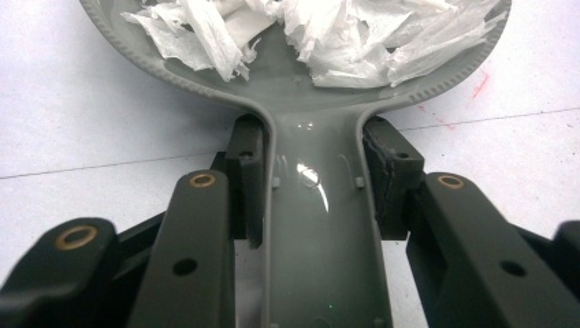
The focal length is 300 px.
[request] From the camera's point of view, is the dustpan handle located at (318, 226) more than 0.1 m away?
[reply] No
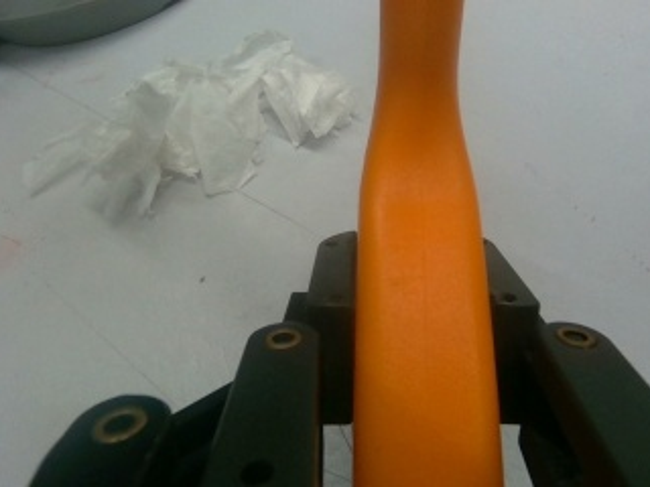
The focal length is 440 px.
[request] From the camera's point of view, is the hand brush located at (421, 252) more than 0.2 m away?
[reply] No
